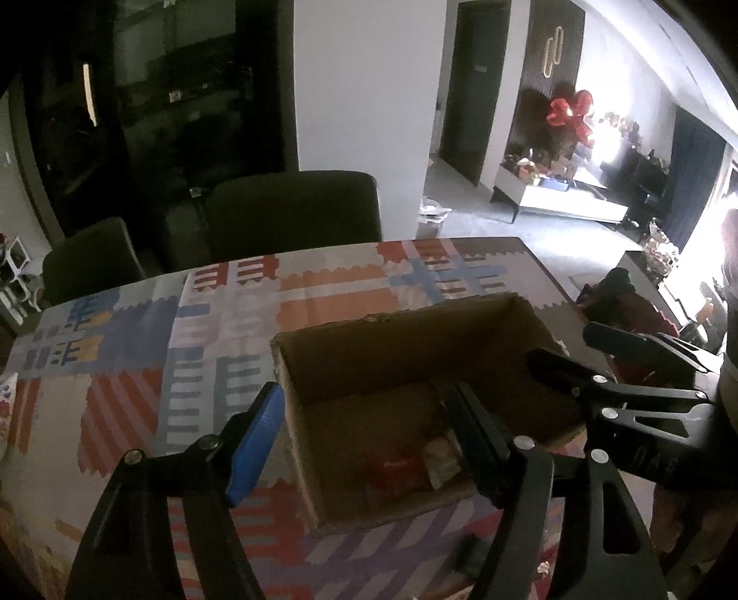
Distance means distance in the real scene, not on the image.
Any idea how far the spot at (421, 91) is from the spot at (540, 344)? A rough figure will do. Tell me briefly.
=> Roughly 1178 mm.
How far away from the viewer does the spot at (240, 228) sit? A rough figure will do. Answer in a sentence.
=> Its depth is about 532 mm.
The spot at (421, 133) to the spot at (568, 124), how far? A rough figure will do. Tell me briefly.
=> Around 1746 mm.
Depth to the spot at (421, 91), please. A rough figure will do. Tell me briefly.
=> 906 mm from the camera.
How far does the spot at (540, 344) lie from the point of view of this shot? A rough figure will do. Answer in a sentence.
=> The camera is 231 mm from the spot at (540, 344).
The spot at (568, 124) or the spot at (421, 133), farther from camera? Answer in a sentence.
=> The spot at (568, 124) is further away.
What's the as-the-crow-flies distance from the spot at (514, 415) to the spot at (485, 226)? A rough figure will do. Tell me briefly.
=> Roughly 2012 mm in a straight line.
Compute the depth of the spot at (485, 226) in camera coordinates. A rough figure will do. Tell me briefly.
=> Somewhere near 1970 mm.
